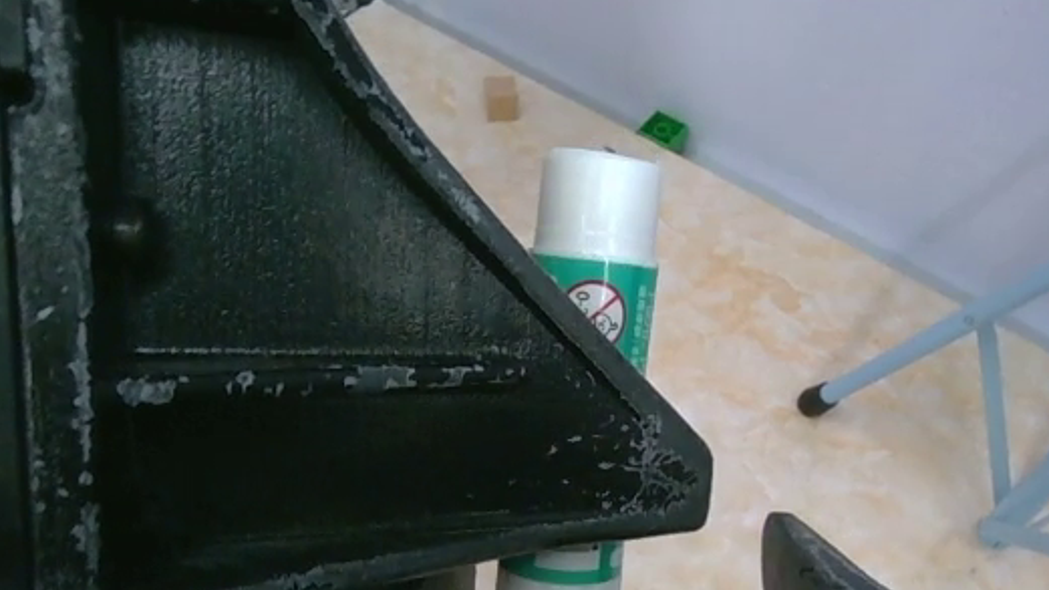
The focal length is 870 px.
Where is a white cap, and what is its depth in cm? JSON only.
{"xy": [594, 224], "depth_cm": 12.1}
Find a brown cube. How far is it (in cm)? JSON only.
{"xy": [500, 83], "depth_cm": 69.9}
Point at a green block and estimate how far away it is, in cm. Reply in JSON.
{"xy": [667, 131], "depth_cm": 72.2}
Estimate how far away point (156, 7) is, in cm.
8.2
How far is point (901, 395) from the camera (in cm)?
59.7
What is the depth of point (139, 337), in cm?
9.0
